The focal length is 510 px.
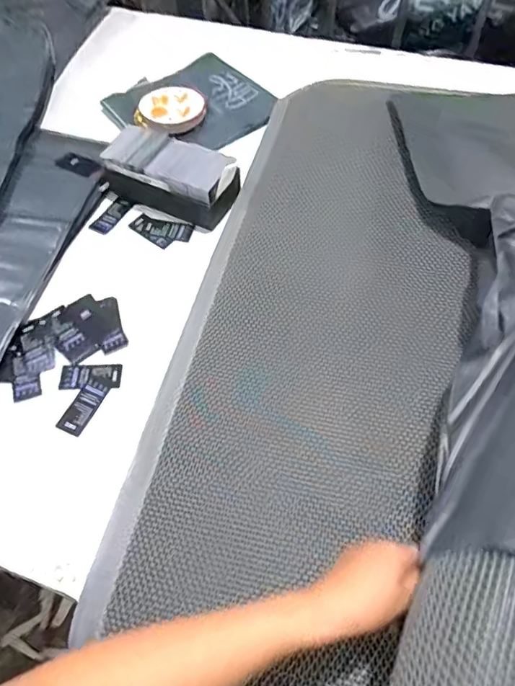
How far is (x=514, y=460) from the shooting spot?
1.442ft

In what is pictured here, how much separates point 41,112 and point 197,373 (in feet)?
2.375

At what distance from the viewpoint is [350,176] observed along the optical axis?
82.7cm

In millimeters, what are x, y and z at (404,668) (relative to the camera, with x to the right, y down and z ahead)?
(111, 247, 385)

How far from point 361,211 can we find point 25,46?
2.723 ft

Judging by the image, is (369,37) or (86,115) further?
(369,37)

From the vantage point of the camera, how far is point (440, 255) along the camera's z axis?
73.4 cm

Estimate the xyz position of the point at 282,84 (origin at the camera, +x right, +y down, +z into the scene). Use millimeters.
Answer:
(52, -541, 1064)

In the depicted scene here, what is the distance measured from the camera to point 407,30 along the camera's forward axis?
4.333 feet

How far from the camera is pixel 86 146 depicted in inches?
41.08

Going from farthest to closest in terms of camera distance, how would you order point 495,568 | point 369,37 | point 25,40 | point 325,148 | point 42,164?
point 369,37 → point 25,40 → point 42,164 → point 325,148 → point 495,568

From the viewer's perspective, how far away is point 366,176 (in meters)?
0.823

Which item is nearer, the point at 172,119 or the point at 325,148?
the point at 325,148

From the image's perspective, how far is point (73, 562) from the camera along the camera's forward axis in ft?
1.961

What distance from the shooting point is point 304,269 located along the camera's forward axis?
75.8 centimetres

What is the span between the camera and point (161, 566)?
1.780 feet

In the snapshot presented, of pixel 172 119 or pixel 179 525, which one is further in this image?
pixel 172 119

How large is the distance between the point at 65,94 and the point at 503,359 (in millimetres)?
1010

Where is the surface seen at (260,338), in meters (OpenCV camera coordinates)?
(0.005, -0.007, 0.709)

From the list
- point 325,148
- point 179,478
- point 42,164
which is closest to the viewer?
point 179,478

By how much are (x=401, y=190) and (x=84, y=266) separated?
525 mm

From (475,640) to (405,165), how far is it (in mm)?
680

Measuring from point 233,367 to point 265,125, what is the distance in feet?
1.815
